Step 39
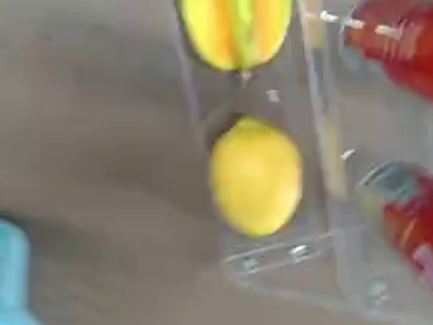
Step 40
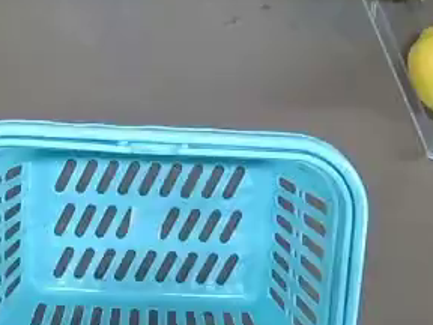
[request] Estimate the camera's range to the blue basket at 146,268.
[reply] 24.3 inches
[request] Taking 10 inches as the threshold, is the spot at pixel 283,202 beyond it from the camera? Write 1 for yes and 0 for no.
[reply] 1
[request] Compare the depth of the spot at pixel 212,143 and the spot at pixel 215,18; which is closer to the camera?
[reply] the spot at pixel 212,143
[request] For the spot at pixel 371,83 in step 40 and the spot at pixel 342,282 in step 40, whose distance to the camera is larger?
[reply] the spot at pixel 371,83 in step 40
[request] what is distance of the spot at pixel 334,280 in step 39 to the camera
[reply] 20.0 inches
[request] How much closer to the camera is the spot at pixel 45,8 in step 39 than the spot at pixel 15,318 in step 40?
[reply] 5.3 inches
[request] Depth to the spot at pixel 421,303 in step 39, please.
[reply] 21.0 inches
